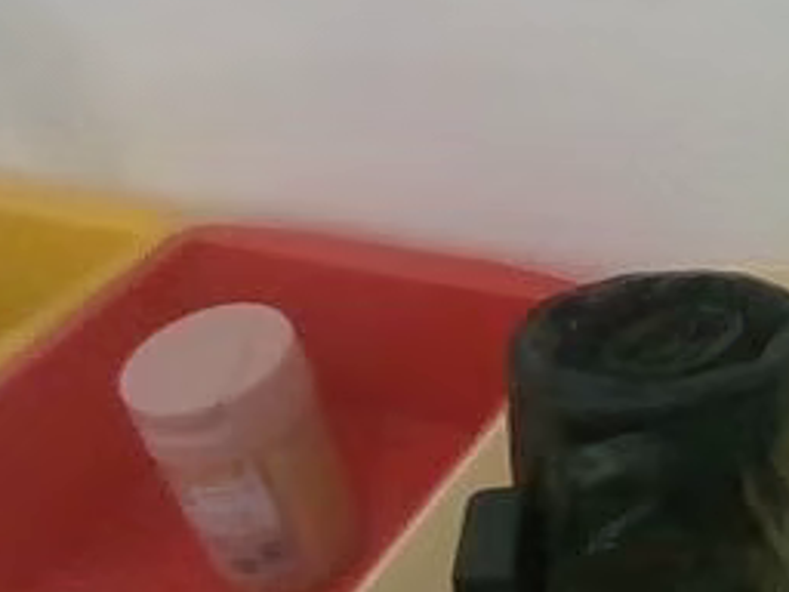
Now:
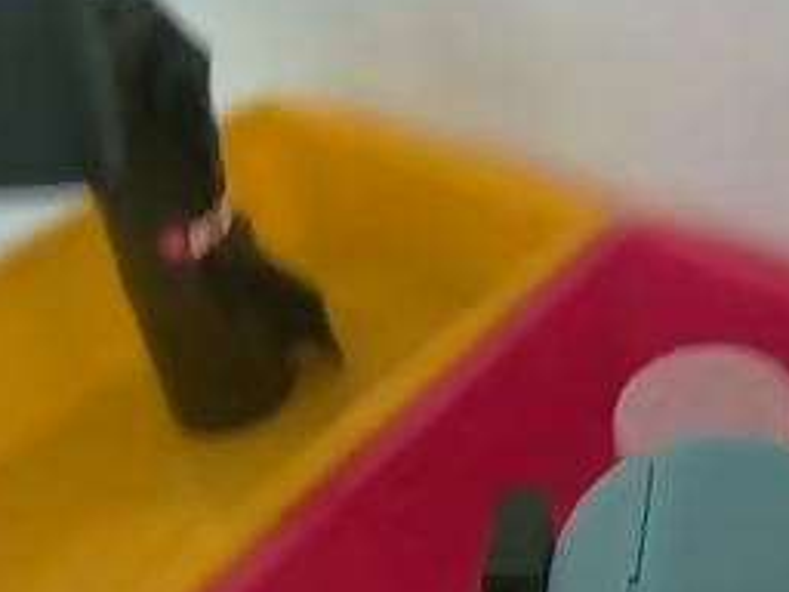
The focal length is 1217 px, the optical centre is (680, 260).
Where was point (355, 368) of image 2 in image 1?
out of view
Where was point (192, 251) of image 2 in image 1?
out of view
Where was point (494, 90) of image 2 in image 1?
[83, 130]
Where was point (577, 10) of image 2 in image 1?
[124, 37]
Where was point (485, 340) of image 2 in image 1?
[39, 336]
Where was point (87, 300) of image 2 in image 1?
out of view
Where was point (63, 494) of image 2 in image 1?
out of view
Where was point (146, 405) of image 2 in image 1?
out of view
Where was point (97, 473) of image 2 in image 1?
out of view
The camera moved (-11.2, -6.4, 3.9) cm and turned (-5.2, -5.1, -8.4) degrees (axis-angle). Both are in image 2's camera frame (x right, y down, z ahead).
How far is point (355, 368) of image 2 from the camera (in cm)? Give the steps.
Match in image 1: out of view, so can't triangulate
Depth ≈ 45.9 cm
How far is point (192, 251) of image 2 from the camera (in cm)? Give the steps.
Match in image 1: out of view, so can't triangulate
Depth ≈ 38.6 cm
